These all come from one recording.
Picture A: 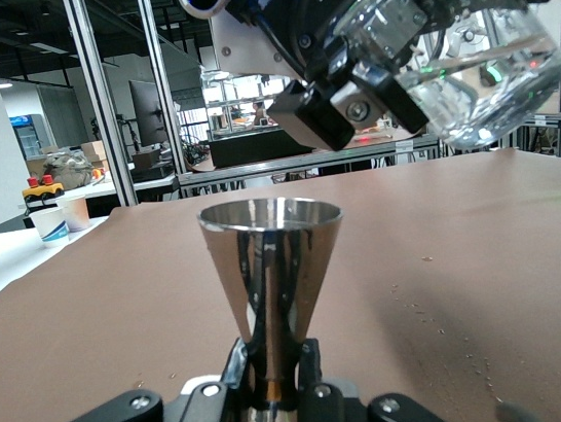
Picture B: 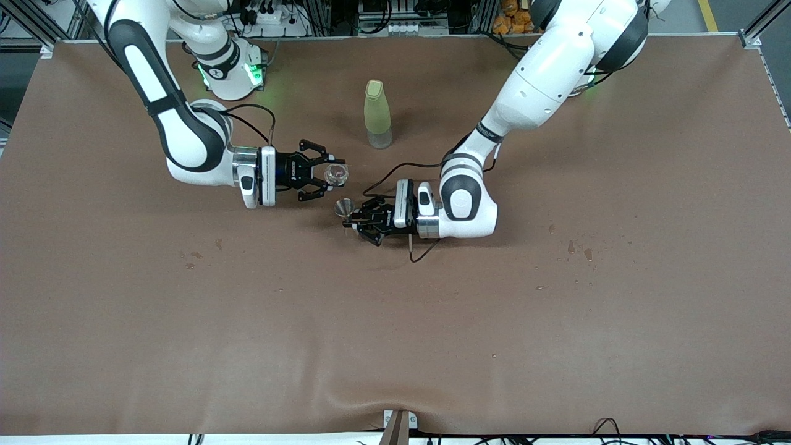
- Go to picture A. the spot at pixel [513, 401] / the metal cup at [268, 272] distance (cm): 25
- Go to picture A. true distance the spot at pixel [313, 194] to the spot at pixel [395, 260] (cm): 49
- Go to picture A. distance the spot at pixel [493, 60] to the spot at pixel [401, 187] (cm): 74
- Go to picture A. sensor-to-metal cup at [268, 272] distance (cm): 12
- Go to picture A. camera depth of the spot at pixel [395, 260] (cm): 53
